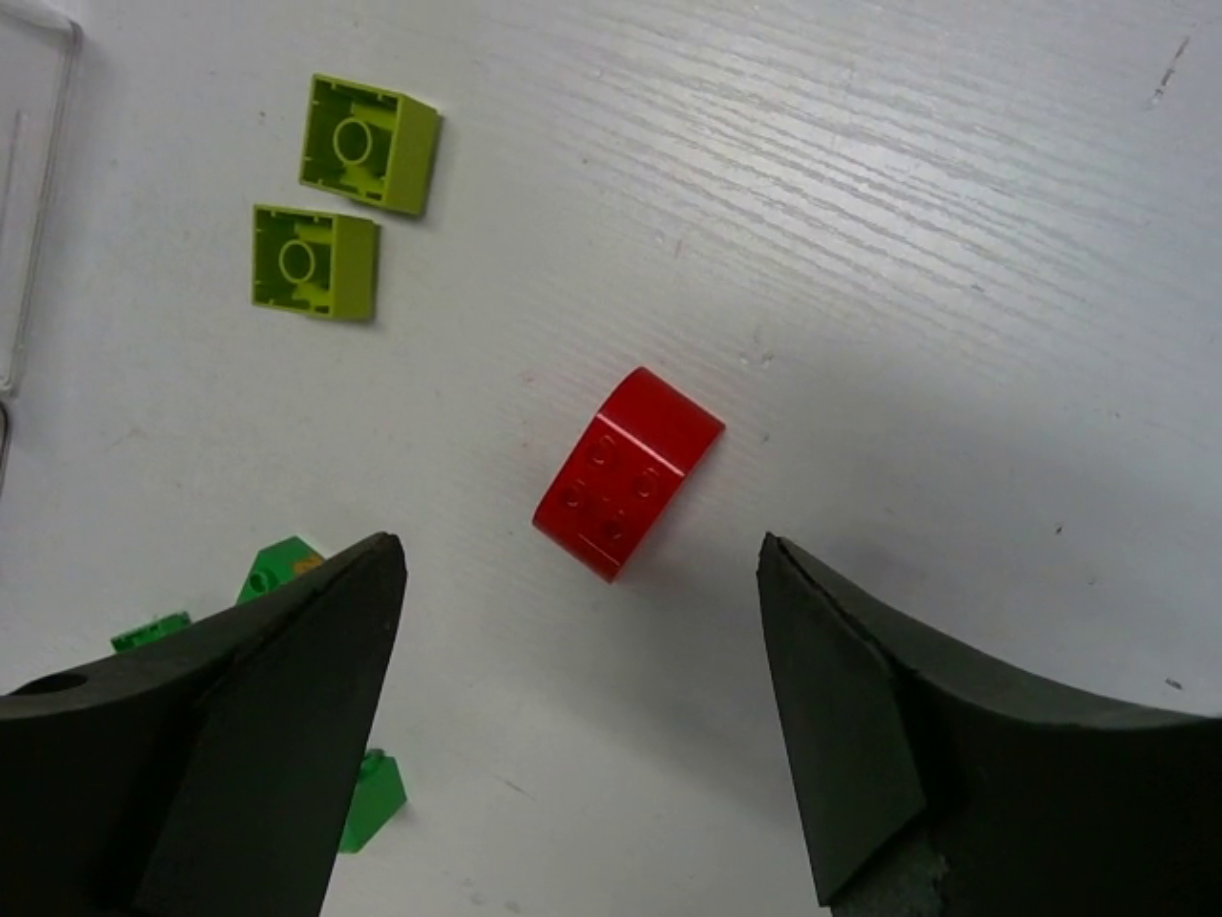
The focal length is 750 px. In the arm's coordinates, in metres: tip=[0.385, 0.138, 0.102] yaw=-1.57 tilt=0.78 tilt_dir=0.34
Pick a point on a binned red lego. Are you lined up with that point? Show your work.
Binned red lego: pixel (652, 434)
Going straight down, the gripper lands at: (664, 490)
Gap right in the image ≈ -0.004 m
Gap up in the image ≈ 0.016 m
Image right, in the arm's axes = (cos(yaw), sin(yaw)) = (cos(-1.57), sin(-1.57)) = (0.001, -1.000)
Image up, in the arm's axes = (-sin(yaw), cos(yaw)) = (1.000, 0.001)
Move = gap right · image right + gap up · image up = -0.004 · (0.001, -1.000) + 0.016 · (1.000, 0.001) = (0.016, 0.004) m
Target = tip + move = (0.385, 0.138) + (0.016, 0.004) = (0.401, 0.142) m
Distance to move = √(0.016² + 0.004²) = 0.016 m
Lined up (within 0.02 m)? 0.016 < 0.02, so yes
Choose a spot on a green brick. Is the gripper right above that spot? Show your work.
Green brick: pixel (371, 138)
Going straight down, the gripper lands at: (664, 490)
Gap right in the image ≈ -0.088 m
Gap up in the image ≈ 0.100 m
Image right, in the arm's axes = (cos(yaw), sin(yaw)) = (cos(-1.57), sin(-1.57)) = (0.001, -1.000)
Image up, in the arm's axes = (-sin(yaw), cos(yaw)) = (1.000, 0.001)
Move = gap right · image right + gap up · image up = -0.088 · (0.001, -1.000) + 0.100 · (1.000, 0.001) = (0.100, 0.088) m
Target = tip + move = (0.385, 0.138) + (0.100, 0.088) = (0.485, 0.226) m
Distance to move = √(0.100² + 0.088²) = 0.133 m
Lined up (within 0.02 m)? 0.133 ≥ 0.02, so no
